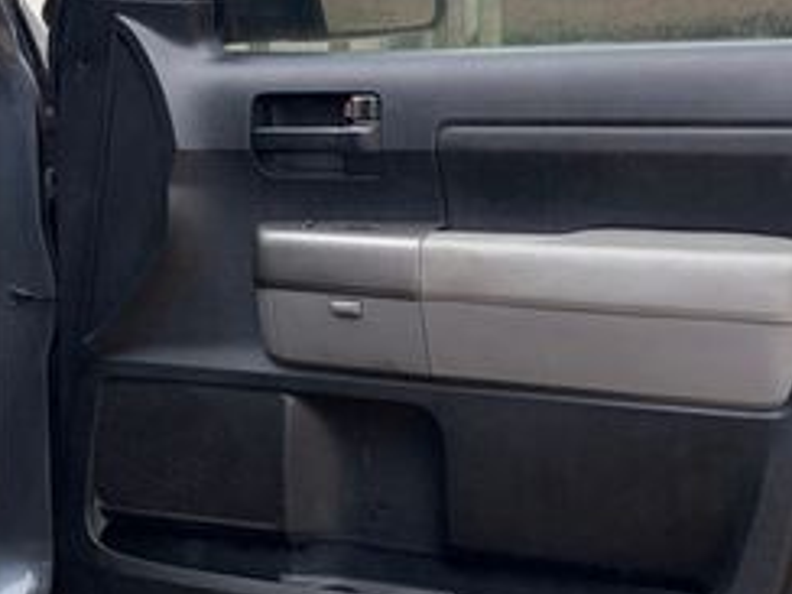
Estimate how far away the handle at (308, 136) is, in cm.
160.0
